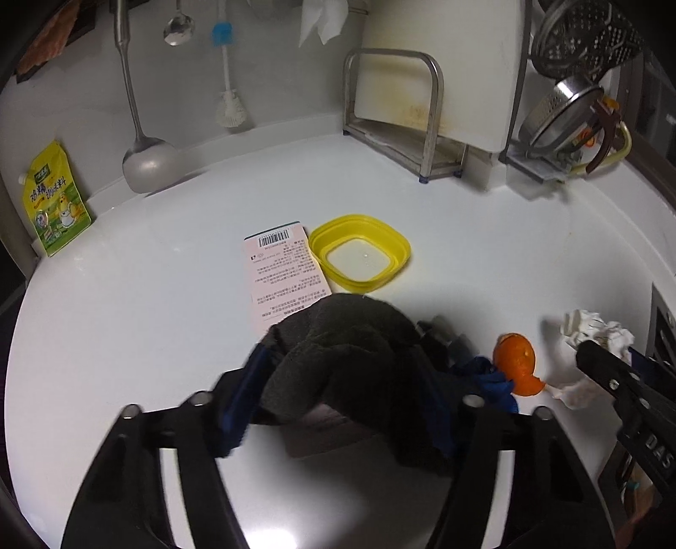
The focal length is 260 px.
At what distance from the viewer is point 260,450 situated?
11.9 centimetres

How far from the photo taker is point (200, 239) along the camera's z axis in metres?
0.23

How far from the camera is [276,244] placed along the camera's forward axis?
0.684 feet

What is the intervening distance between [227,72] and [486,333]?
453 millimetres

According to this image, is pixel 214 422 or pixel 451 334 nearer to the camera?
pixel 214 422

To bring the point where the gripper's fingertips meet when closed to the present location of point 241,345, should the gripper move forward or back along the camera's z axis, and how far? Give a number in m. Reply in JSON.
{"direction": "forward", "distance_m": 0.032}

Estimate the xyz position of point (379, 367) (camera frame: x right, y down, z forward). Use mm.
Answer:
(18, 37, 107)

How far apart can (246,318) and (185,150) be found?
33.0cm

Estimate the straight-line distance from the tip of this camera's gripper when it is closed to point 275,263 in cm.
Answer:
9.6

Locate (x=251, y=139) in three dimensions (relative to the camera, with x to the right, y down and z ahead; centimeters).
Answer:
(-14.4, -23.8, 36.6)

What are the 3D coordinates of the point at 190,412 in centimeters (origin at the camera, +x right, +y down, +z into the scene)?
(-4.6, 4.0, 6.4)

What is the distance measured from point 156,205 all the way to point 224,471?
13.36 inches

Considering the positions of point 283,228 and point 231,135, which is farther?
point 231,135

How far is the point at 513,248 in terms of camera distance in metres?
0.23

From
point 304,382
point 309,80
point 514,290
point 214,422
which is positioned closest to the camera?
point 214,422

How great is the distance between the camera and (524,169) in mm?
259

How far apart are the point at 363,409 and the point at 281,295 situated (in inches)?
4.14

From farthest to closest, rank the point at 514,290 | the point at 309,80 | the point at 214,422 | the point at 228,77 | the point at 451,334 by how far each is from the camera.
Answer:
the point at 309,80 > the point at 228,77 > the point at 514,290 > the point at 451,334 > the point at 214,422

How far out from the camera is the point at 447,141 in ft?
1.00

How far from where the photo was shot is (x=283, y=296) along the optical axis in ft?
0.59

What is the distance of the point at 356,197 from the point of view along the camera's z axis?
27.5cm

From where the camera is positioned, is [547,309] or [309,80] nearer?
[547,309]

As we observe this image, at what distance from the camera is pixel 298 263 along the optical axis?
19.3 centimetres

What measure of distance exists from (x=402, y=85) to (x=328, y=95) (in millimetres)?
167

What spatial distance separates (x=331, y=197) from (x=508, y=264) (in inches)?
7.87

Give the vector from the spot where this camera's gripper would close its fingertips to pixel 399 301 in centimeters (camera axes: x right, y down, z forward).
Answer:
(4.5, -2.1, 5.6)

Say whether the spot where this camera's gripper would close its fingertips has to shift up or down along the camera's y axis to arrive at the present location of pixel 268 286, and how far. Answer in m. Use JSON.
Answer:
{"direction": "up", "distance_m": 0.032}
